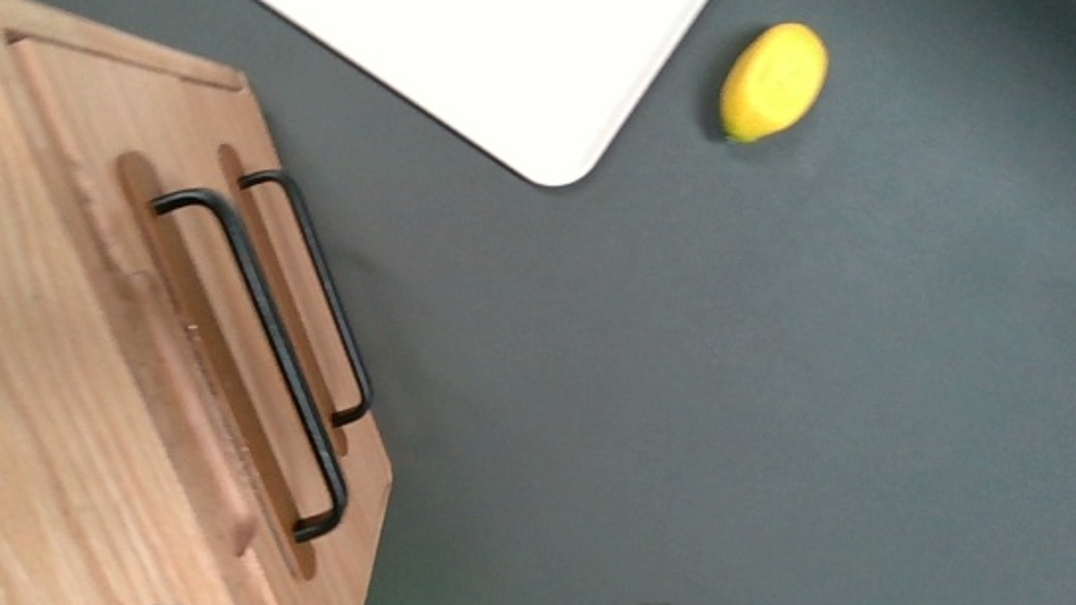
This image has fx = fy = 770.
<question>Would pushing the handle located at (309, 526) to the left, as seen from the camera, move it toward the yellow lemon?</question>
<answer>No</answer>
<question>If crop_x is updated from the yellow lemon's center x to the handle's center x, does the crop move toward the left or right?</question>
<answer>Left</answer>
<question>In standard image coordinates, where y grows downward, which of the yellow lemon or the handle has the larger y value?</question>
<answer>The handle</answer>
